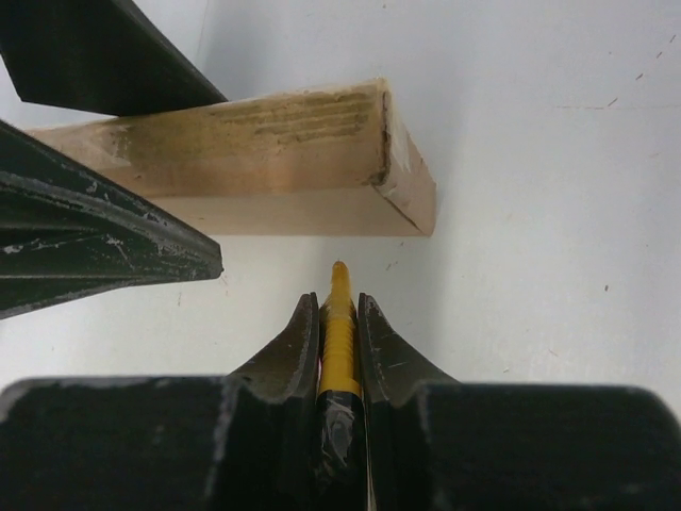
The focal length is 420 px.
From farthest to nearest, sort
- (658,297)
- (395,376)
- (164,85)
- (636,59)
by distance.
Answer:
(636,59) > (658,297) > (164,85) > (395,376)

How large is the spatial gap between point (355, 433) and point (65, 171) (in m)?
0.089

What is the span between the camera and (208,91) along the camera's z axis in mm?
165

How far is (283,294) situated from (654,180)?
223 mm

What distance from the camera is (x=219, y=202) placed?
0.560 ft

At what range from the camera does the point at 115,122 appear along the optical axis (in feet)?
0.559

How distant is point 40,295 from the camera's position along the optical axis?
0.113 metres

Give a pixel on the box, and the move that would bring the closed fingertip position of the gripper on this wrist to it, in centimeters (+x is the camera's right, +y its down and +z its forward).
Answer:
(266, 160), offset (-2.7, -5.2, 0.1)

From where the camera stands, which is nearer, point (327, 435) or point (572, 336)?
point (327, 435)

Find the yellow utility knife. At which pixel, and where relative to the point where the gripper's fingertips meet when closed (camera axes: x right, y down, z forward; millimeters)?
(338, 330), offset (-1, 4, -31)

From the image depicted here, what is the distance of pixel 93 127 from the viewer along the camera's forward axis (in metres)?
0.174

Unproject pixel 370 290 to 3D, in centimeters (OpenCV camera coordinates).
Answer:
(1.6, 2.0, 25.8)

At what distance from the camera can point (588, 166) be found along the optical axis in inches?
9.04

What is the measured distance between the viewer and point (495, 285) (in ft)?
0.771

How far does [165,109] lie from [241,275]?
0.464 feet

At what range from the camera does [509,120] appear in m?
0.248

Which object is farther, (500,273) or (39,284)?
(500,273)

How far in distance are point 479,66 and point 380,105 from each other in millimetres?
159

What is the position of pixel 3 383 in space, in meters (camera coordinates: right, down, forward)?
(-0.285, 0.105, 0.344)
